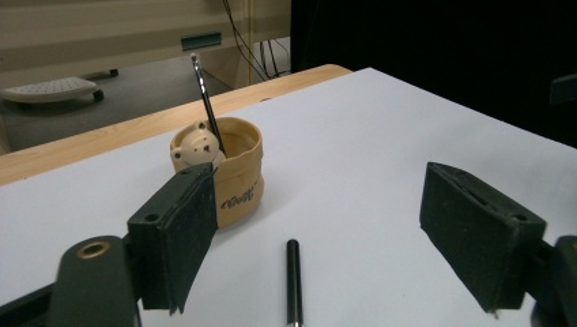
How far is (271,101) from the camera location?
0.48 metres

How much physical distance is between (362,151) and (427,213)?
29.8cm

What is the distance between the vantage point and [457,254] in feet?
0.27

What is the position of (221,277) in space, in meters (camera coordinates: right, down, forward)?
(-0.055, 0.091, 0.238)

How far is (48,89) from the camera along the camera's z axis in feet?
4.88

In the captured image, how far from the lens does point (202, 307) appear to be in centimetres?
21.7

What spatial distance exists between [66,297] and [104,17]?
55.76 inches

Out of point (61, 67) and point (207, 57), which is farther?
point (207, 57)

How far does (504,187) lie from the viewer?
35.0 cm

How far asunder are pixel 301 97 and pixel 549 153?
36.9 centimetres

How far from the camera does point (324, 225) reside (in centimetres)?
28.7

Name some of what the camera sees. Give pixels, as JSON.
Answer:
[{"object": "thin dark brush", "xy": [206, 102]}]

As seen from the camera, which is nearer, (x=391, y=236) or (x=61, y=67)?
(x=391, y=236)

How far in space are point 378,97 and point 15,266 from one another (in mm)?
516

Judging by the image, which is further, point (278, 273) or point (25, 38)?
point (25, 38)

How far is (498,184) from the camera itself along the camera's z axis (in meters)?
0.35

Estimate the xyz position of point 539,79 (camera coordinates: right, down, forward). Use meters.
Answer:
(0.775, -0.260, 0.908)

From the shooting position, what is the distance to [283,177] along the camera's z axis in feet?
1.11
